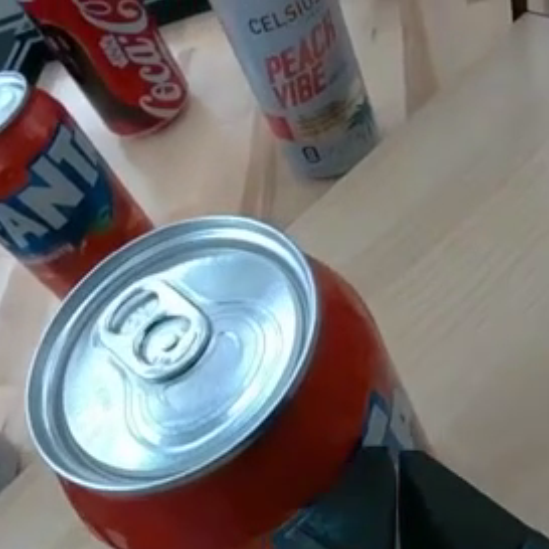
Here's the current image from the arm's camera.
If a sensor reports each object's distance from the lens in meters, which reading would be higher, the red canned beverage seen at [99, 31] or the orange can seen at [216, 387]?
Options: the orange can | the red canned beverage
the red canned beverage
If you were moving the can lid seen at [179, 336] instead, would you move it left or right, as the camera sees it, to put it dead centre?
Options: right | left
right
Cropping in from just one edge, from which edge, bottom or top, would the red canned beverage seen at [99, 31] survive longer than the orange can seen at [216, 387]?
Options: top | bottom
bottom
To make space for a caption beside the red canned beverage seen at [99, 31], away from the orange can seen at [216, 387], should the image be padded on the left or right edge?
Options: left | right
left
Approaching the red canned beverage seen at [99, 31] to sweep it apart from the orange can seen at [216, 387]: come at it from the right or left, in camera terms?
Options: right | left
right
The can lid seen at [179, 336] would linger in the frame longest under a pan in which direction, left or right?
Options: right | left
left
